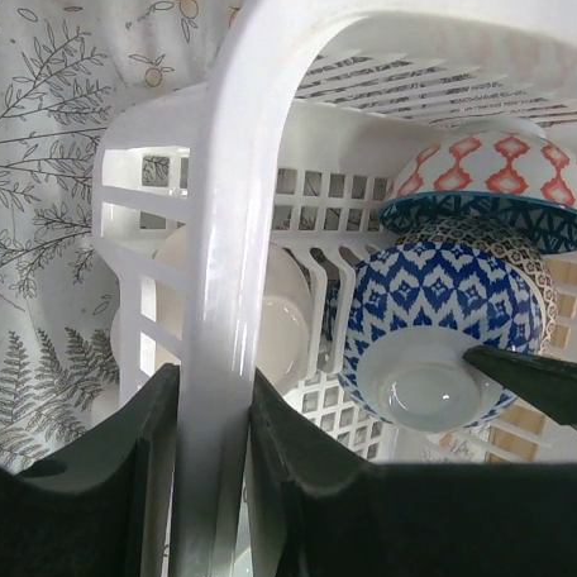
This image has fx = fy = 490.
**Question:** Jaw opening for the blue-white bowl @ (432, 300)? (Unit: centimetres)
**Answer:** Somewhere near 8.8 cm.

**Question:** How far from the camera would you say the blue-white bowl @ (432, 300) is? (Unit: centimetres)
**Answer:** The camera is 22.1 cm from the blue-white bowl @ (432, 300).

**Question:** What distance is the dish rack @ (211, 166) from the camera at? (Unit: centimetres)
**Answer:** The camera is 9.5 cm from the dish rack @ (211, 166).

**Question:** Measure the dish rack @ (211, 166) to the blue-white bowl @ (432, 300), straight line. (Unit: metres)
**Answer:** Just about 0.161 m.

